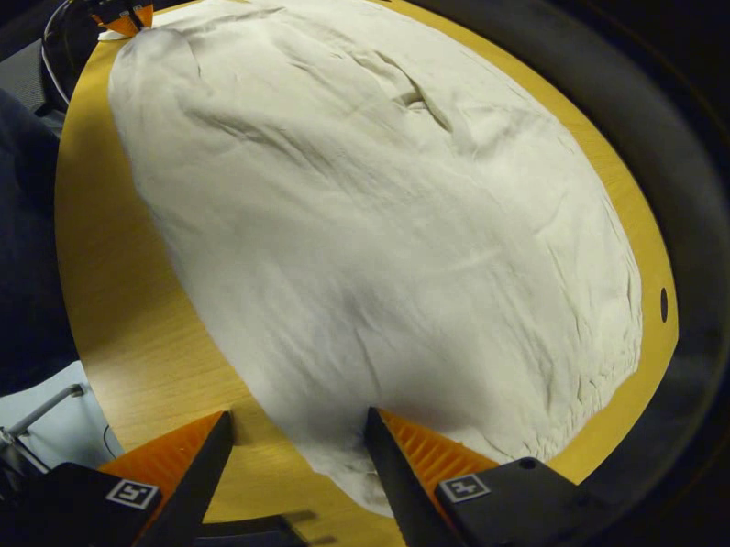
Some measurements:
viewer distance to the spot at pixel [332, 210] = 15.7 centimeters.
real distance the spot at pixel [333, 232] to the spot at pixel [521, 327] = 13.5 centimeters.
the spot at pixel [141, 342] depth from viewpoint = 11.9 centimeters.
camera depth of the spot at pixel [468, 119] = 20.9 centimeters.
